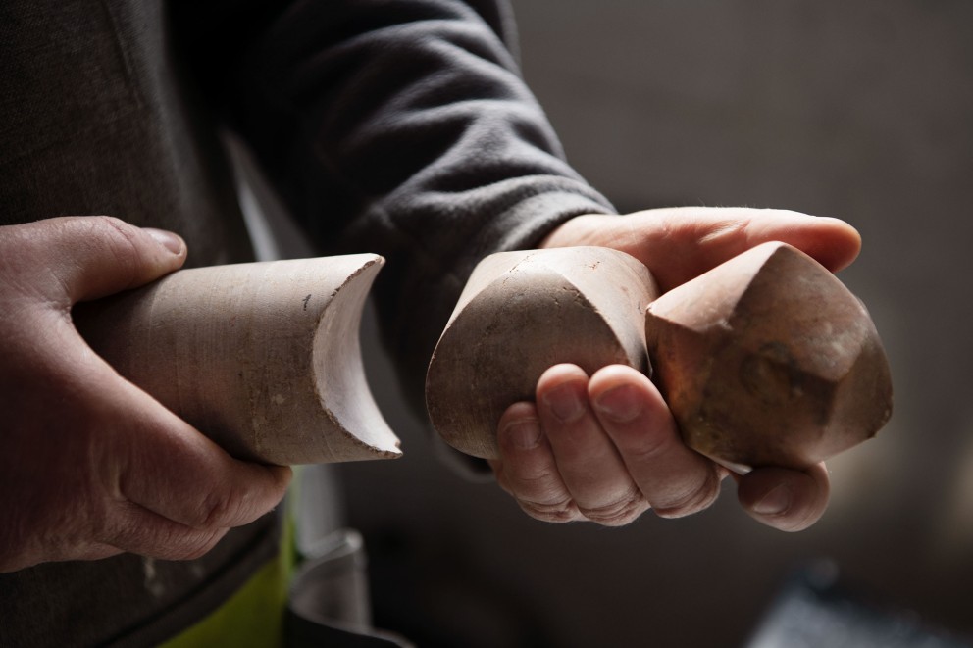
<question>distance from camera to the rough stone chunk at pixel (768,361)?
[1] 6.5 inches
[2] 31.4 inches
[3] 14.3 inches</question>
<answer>3</answer>
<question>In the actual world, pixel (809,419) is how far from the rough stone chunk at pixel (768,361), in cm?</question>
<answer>1.9 centimeters</answer>
